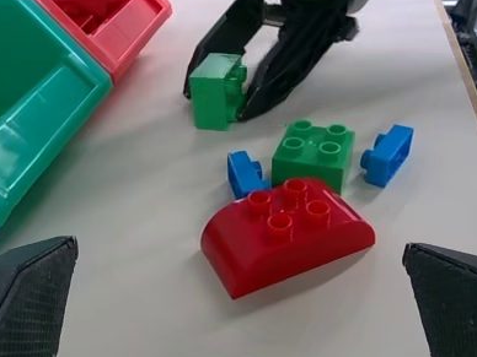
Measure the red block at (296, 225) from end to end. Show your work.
True span ≈ 6.2 cm
Edge pixels: (208, 259), (348, 205)
Span in the image = √((348 - 208)² + (259 - 205)²) = 150 px
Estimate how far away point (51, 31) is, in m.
0.260
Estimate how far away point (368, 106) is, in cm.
29.5
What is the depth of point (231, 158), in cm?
25.0
